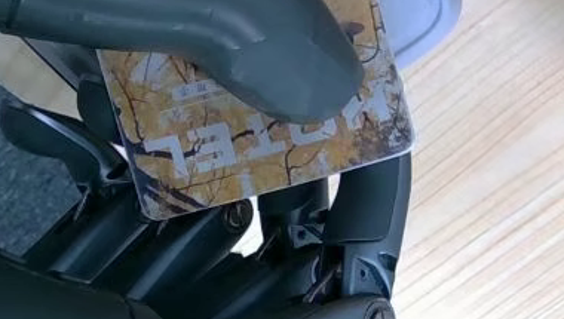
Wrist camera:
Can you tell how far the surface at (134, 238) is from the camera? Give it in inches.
5.6 inches
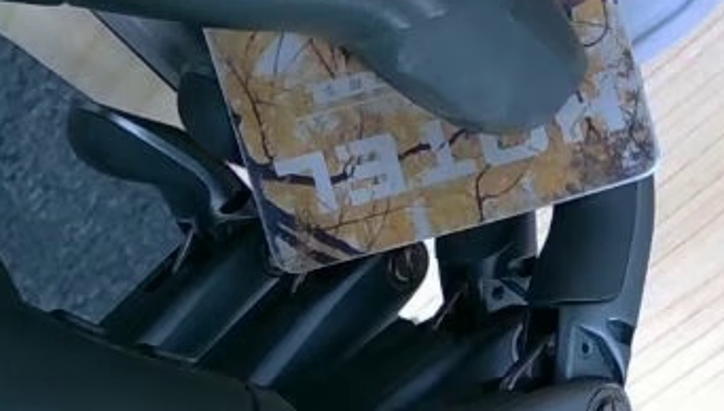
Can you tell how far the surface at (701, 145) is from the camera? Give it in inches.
7.7 inches
